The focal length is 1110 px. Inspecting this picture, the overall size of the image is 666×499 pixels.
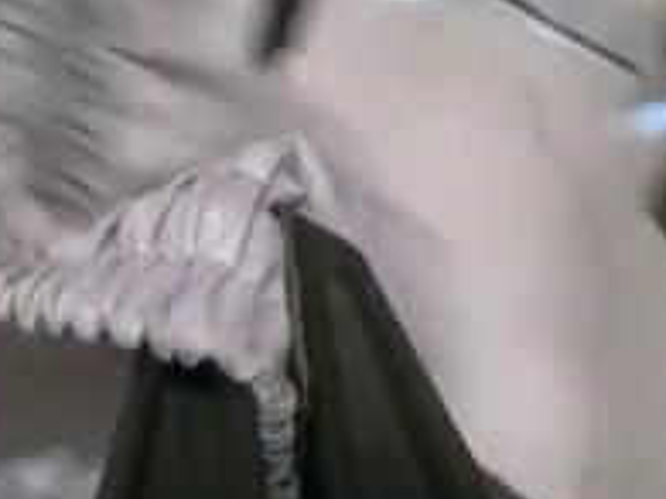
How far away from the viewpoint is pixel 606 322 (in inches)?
53.56

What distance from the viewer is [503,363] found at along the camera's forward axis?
4.254 ft

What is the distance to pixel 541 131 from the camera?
5.032 ft

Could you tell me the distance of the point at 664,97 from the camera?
5.238ft

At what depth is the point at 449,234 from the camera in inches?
54.91

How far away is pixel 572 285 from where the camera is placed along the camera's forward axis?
1.387 metres

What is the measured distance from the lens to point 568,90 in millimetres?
1587
